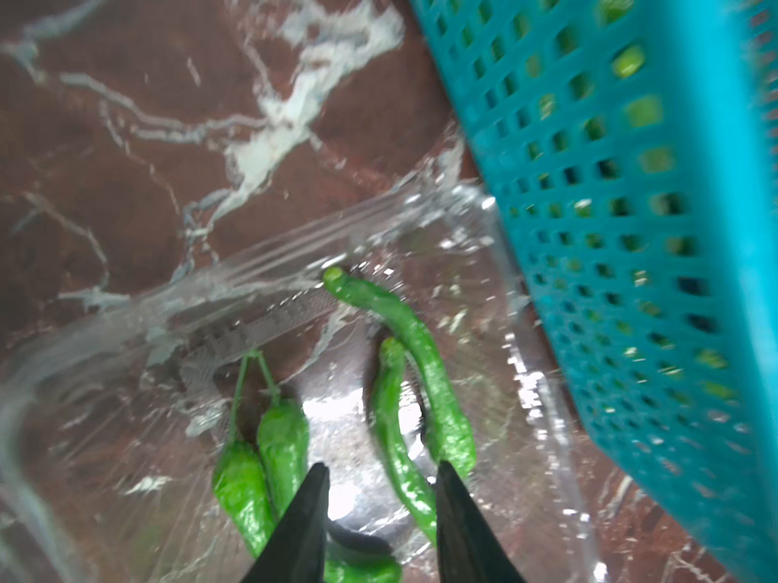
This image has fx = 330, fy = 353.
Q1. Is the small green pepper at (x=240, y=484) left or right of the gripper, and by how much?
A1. left 4.8 cm

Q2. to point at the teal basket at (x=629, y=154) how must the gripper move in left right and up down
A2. right 6.1 cm; up 8.0 cm

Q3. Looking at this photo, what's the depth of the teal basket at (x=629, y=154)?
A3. 8.0 cm

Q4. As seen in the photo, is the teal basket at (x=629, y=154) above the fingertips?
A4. yes

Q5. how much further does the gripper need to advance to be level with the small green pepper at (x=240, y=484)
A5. 1.0 cm

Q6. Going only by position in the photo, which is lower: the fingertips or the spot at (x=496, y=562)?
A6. the spot at (x=496, y=562)

